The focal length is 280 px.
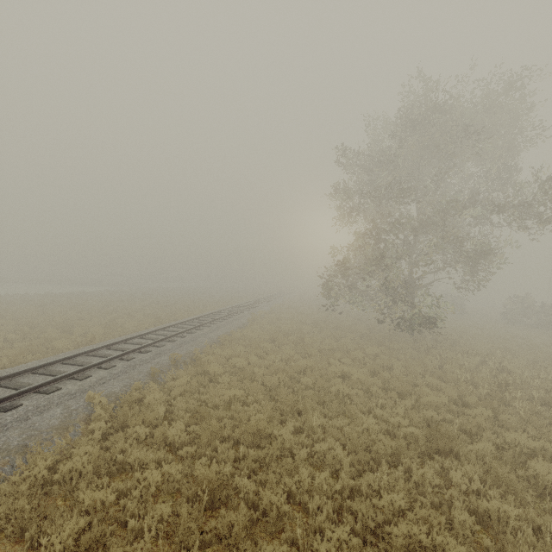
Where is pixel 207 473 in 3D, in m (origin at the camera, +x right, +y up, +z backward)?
(-1.37, -3.94, -5.52)

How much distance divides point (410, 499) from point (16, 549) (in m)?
6.56

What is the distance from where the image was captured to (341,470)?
601cm

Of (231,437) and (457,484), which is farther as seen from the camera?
(231,437)

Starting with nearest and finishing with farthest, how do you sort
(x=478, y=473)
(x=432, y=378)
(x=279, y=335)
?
(x=478, y=473) < (x=432, y=378) < (x=279, y=335)

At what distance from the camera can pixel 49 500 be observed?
17.3 feet

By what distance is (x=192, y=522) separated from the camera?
187 inches

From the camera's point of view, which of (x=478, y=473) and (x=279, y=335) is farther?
(x=279, y=335)

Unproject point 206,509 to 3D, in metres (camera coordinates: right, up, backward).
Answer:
(-1.32, -4.43, -5.25)

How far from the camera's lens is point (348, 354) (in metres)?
14.1

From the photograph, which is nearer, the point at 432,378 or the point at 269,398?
the point at 269,398

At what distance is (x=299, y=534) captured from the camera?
4.74 metres

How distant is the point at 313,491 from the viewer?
5.45 m

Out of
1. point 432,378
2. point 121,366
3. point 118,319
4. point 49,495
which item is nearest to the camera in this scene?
point 49,495

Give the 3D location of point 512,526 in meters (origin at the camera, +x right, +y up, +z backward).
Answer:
(4.27, -4.52, -4.98)

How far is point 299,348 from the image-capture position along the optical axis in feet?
50.5

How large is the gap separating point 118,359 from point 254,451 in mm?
7231

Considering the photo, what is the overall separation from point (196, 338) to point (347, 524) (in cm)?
1258

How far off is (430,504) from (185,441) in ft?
18.0

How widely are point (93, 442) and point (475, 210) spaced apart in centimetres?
1897

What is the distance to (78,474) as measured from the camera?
5457 mm

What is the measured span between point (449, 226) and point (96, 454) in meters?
19.2
